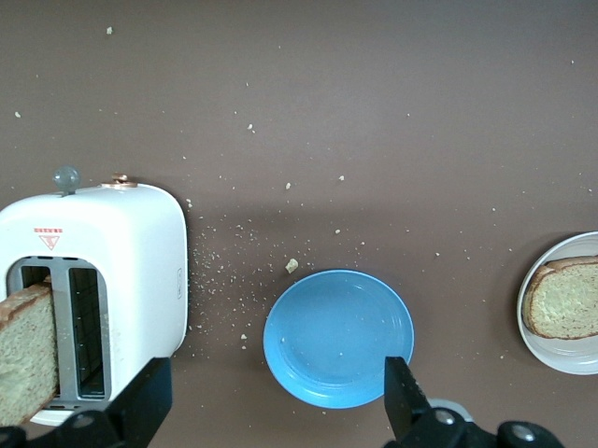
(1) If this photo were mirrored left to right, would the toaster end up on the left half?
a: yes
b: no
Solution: b: no
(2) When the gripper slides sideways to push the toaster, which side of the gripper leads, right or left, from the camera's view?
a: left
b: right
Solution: a: left
